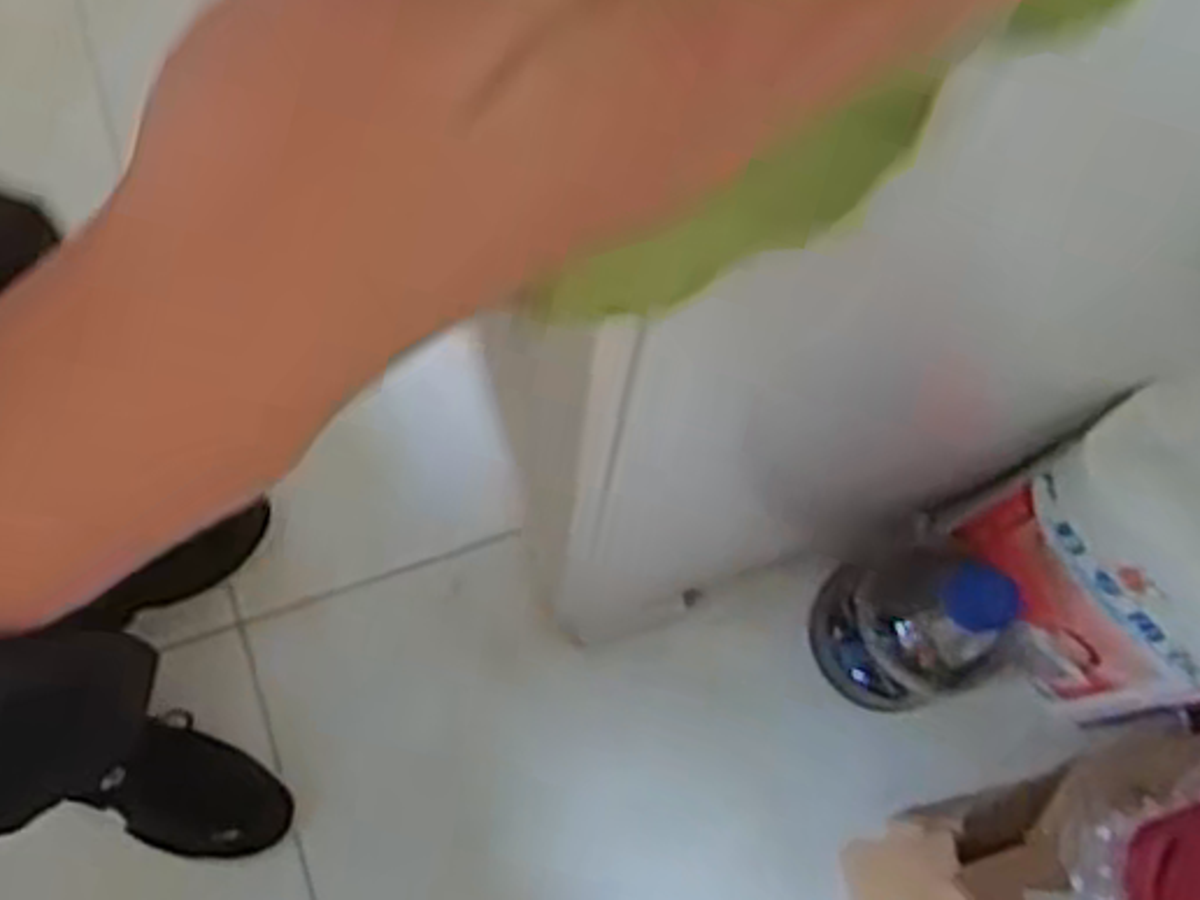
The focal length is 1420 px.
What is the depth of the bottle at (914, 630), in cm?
110.5
